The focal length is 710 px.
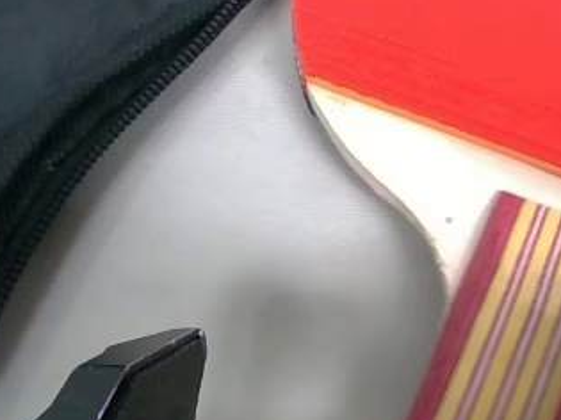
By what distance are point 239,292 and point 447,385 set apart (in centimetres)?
4.9

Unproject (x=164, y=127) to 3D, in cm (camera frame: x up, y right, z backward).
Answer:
(1.8, -2.5, -16.0)

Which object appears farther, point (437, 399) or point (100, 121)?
point (100, 121)

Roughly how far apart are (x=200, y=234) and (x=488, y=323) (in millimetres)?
64

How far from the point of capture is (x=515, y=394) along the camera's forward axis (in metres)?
0.109

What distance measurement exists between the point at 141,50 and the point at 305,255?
58mm

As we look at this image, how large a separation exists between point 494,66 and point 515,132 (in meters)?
0.016

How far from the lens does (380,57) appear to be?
148mm

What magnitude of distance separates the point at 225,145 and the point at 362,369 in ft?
0.191

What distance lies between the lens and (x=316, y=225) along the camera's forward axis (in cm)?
14.8

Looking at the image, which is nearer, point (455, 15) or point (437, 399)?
point (437, 399)

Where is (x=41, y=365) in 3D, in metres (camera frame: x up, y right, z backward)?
(-0.031, -0.047, -0.139)

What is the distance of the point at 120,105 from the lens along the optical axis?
0.156 meters

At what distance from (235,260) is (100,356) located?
64mm

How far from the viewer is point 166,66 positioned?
160mm

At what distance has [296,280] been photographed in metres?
0.144

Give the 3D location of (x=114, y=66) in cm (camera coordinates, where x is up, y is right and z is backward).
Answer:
(3.1, -3.6, -16.0)

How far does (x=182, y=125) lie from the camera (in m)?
0.160

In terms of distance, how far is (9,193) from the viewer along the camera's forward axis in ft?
0.481

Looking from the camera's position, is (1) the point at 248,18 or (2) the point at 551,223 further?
(1) the point at 248,18

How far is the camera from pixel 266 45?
0.547 ft
